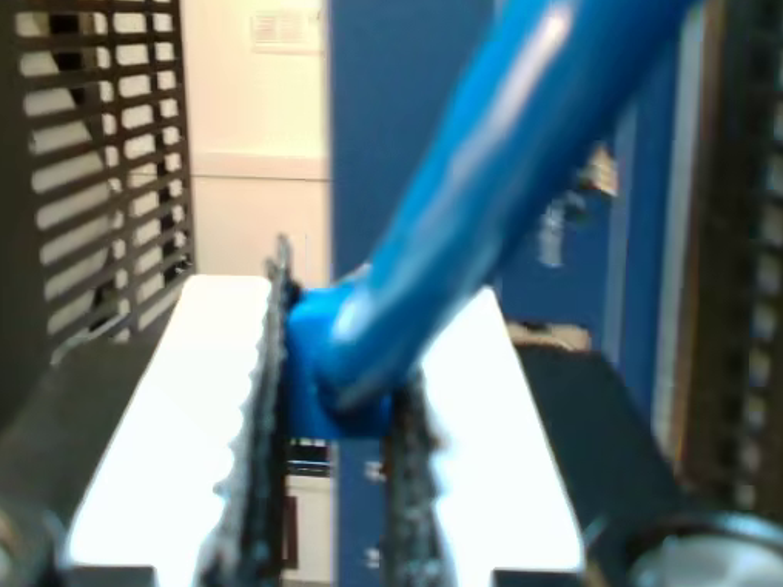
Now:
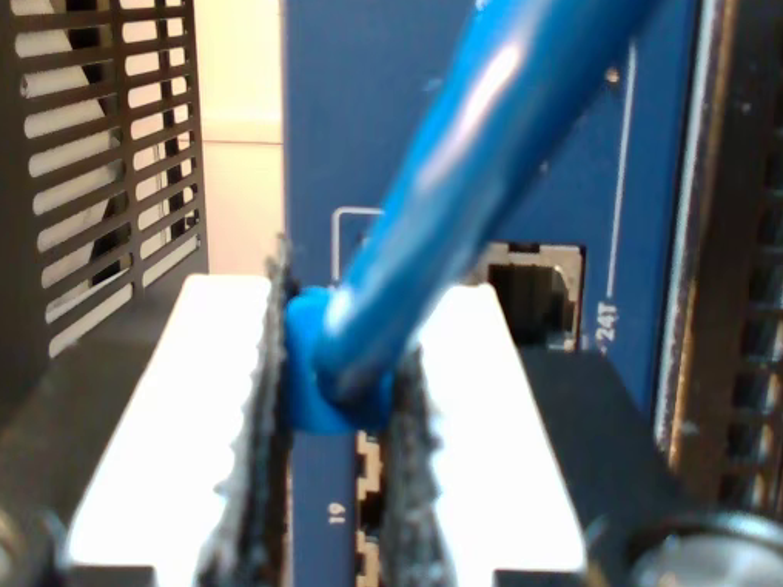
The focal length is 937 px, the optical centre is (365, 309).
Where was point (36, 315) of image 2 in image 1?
[38, 330]
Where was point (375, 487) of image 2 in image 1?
hidden
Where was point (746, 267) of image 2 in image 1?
[728, 305]
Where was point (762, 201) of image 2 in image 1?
[742, 249]
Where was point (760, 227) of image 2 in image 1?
[740, 271]
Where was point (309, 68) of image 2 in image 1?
[346, 125]
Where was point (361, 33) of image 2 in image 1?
[393, 96]
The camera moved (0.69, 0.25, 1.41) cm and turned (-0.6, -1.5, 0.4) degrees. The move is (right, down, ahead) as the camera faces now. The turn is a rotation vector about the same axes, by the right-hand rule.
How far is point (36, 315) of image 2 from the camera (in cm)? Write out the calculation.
Same point in image 1: (38, 330)
Lens distortion: small
Without the rotation = (38, 330) rotated by (0.6, 1.5, -0.4) degrees = (65, 322)
Shift in x = 65 - 36 = 29 px
Pixels from centre = 65 - 365 = -300 px
Depth = (focal length · move right - pixels from centre · move ahead) / shift = (937 · 0.69 - (-300) · 1.41) / 29 = (646.53 - (-423)) / 29 = 1069.53 / 29 = 36.9 cm
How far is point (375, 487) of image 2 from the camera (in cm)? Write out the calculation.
Same point in image 1: hidden, so can't triangulate
Depth ≈ 12.3 cm
